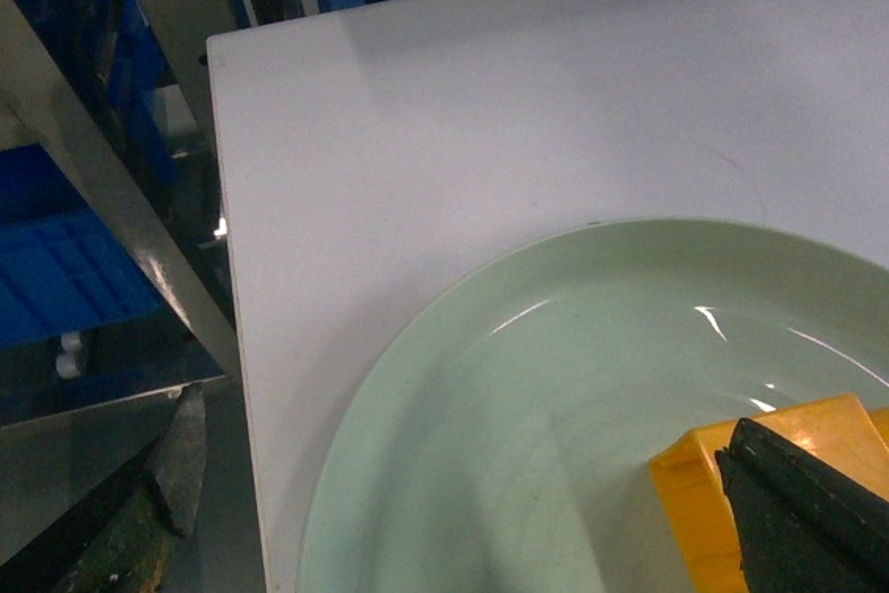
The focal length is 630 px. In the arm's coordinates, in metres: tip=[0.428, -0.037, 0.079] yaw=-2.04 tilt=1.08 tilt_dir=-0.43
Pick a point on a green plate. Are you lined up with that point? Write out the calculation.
Green plate: pixel (513, 440)
Going straight down, the gripper lands at: (459, 533)
Gap right in the picture ≈ 0.016 m
Gap up in the picture ≈ 0.022 m
Picture right, in the arm's axes = (cos(yaw), sin(yaw)) = (cos(-2.04), sin(-2.04)) = (-0.452, -0.892)
Picture up, in the arm's axes = (-sin(yaw), cos(yaw)) = (0.892, -0.452)
Move = gap right × picture right + gap up × picture up = 0.016 × (-0.452, -0.892) + 0.022 × (0.892, -0.452) = (0.012, -0.024) m
Goal = tip + move = (0.428, -0.037) + (0.012, -0.024) = (0.440, -0.061) m
Distance to move = √(0.012² + (-0.024)²) = 0.027 m
Lined up (within 0.02 m)? 0.027 ≥ 0.02, so no
